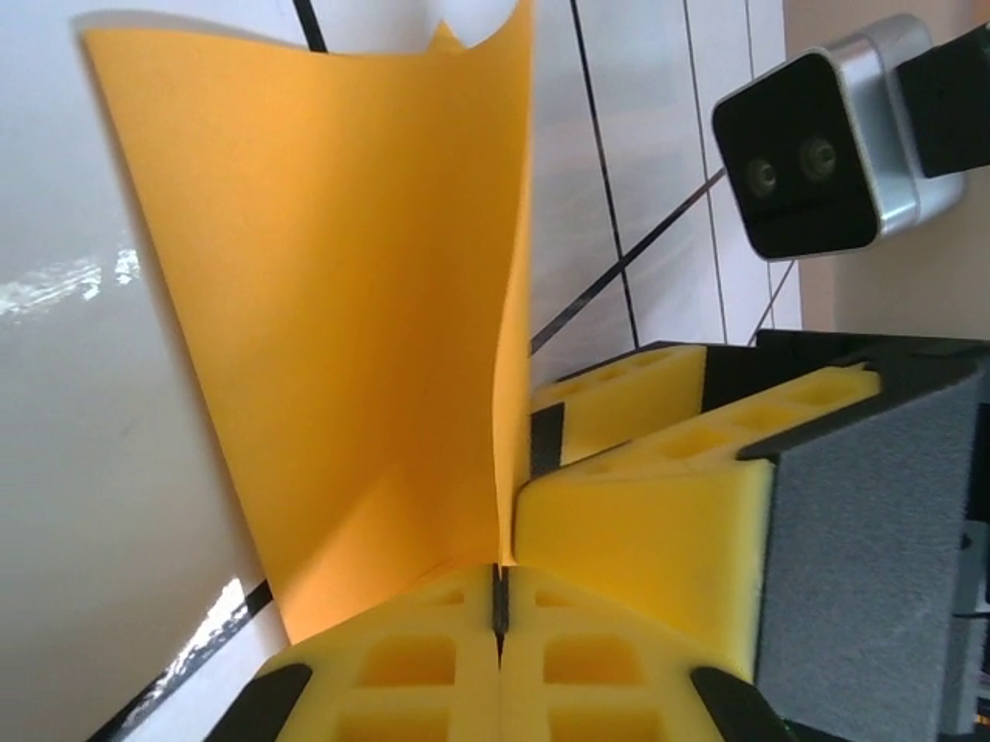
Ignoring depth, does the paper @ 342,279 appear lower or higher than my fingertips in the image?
Higher
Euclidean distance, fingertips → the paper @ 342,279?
Approx. 5.9 centimeters
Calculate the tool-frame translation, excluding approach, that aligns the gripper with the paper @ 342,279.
Left by 2.8 centimeters, up by 4.0 centimeters
